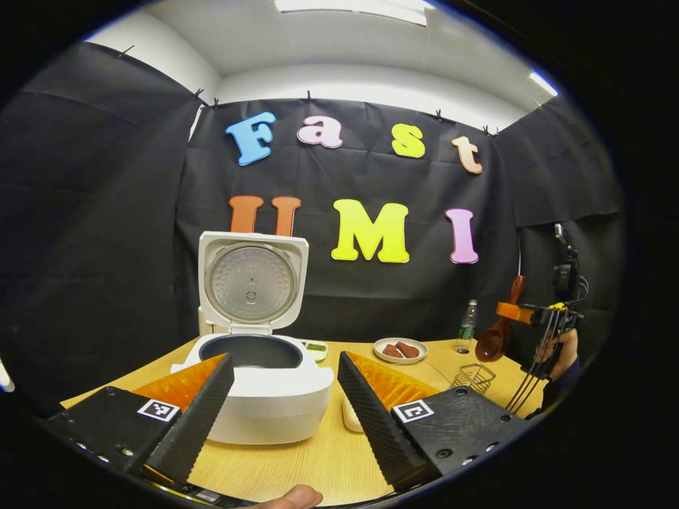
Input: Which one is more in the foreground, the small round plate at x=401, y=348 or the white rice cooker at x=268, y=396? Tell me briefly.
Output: That would be the white rice cooker.
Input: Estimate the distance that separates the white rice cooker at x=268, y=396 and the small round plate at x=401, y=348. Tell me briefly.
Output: They're about 62.9 cm apart.
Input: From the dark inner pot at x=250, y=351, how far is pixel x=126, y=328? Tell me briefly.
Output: They're about 61.8 cm apart.
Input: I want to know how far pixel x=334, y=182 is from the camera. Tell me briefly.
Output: About 93.0 cm from the camera.
